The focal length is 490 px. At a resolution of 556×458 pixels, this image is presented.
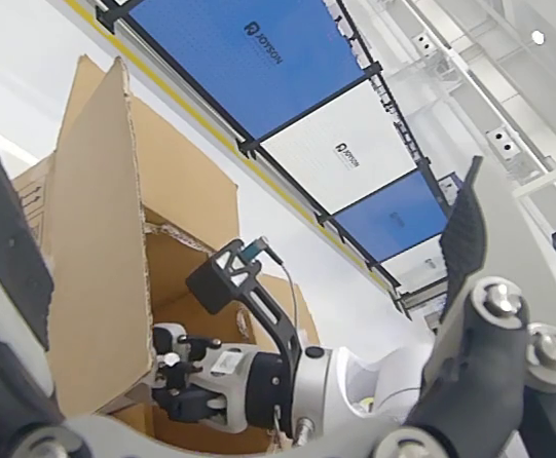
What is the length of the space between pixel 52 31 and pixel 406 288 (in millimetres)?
5102

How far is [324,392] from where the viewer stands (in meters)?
0.375

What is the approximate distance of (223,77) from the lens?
3.145 meters

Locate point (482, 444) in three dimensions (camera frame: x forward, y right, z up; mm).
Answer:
(73, 27, -28)

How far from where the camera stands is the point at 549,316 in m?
0.091

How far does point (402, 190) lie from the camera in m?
4.615

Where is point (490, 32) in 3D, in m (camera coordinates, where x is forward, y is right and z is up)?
(7.111, 3.143, 2.872)

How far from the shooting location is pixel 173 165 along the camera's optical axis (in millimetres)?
562

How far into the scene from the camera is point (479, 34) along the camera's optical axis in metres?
7.115

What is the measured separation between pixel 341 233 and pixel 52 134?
11.381ft

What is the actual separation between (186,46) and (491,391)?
3066 millimetres

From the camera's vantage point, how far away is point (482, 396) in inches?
3.02

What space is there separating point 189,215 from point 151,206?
7.1cm

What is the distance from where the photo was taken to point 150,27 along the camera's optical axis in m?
2.670

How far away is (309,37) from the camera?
3.114 m

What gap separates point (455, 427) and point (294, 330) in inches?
12.95

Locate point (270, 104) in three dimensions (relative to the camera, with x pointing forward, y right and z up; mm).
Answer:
(3456, -41, 888)
